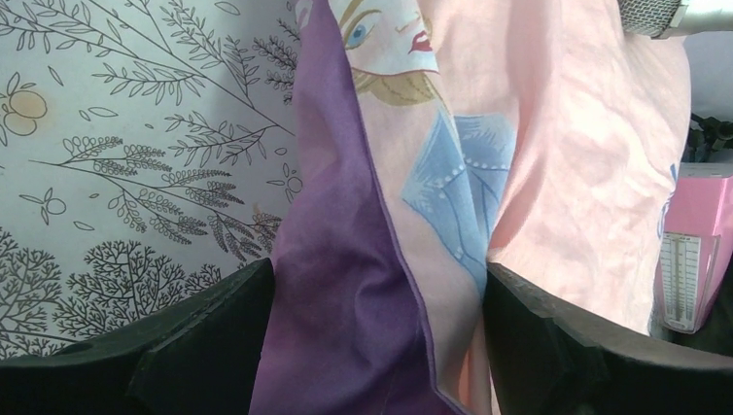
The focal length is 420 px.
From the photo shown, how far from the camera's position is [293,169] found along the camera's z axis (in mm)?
212

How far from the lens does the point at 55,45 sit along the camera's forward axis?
0.158 m

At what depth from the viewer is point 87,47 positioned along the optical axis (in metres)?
0.164

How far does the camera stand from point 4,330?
141mm

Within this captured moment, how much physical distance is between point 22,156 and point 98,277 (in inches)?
1.92

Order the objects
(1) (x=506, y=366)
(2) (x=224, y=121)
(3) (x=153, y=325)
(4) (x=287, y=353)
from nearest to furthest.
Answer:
(3) (x=153, y=325)
(1) (x=506, y=366)
(4) (x=287, y=353)
(2) (x=224, y=121)

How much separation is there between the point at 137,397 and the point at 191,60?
0.158 meters

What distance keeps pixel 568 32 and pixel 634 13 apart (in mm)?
86

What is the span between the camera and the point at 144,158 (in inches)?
6.78

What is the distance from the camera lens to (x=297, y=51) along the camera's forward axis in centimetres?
22.0

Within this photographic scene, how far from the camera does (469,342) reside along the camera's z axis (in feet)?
0.401

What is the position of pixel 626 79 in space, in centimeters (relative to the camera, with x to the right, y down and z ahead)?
(15.8, -7.8, 24.7)

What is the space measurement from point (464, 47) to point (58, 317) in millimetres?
176

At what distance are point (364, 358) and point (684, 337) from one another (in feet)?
1.884

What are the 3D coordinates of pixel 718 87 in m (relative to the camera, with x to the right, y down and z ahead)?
(0.464, -0.157, 0.531)

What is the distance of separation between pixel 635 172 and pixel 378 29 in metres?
0.209

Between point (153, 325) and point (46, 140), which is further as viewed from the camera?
point (46, 140)

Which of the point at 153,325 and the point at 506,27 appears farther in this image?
the point at 506,27

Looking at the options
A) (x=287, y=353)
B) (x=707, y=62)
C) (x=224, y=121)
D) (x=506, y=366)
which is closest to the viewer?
(x=506, y=366)

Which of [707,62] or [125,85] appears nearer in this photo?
[125,85]

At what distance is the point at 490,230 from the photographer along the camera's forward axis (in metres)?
0.134

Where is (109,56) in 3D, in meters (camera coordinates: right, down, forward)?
(-0.101, -0.059, 0.168)

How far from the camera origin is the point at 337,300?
0.134 metres
